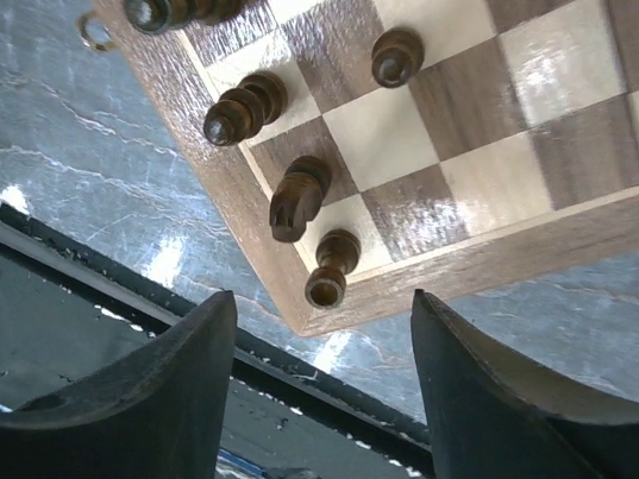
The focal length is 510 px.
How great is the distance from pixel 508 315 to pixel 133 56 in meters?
0.182

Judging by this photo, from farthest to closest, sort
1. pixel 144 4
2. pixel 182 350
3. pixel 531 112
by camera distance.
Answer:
1. pixel 531 112
2. pixel 144 4
3. pixel 182 350

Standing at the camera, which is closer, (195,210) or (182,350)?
(182,350)

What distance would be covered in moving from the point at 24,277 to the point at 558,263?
0.256 metres

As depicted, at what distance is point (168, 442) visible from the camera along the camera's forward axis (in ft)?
0.286

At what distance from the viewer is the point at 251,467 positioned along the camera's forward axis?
305 mm

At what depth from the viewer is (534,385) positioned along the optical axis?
0.079m

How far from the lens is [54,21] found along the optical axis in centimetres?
20.3

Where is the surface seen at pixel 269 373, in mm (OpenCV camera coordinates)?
(-27, 72, 276)

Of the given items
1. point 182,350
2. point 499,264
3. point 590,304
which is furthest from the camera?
point 590,304

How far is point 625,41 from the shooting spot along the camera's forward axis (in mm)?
144

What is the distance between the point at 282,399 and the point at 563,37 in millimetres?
215

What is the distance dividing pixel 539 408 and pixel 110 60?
20.2 centimetres

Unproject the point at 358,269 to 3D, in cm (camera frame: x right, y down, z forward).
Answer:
(1.5, 1.2, 19.9)

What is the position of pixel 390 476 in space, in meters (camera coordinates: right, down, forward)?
(0.041, 0.134, 0.287)

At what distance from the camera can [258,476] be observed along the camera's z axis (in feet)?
1.004

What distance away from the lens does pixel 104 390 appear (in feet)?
0.262

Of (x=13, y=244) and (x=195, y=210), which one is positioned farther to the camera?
(x=13, y=244)

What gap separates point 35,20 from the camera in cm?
20.4

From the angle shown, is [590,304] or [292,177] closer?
[292,177]

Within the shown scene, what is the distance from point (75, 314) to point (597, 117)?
0.849 feet

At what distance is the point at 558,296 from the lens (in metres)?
0.215
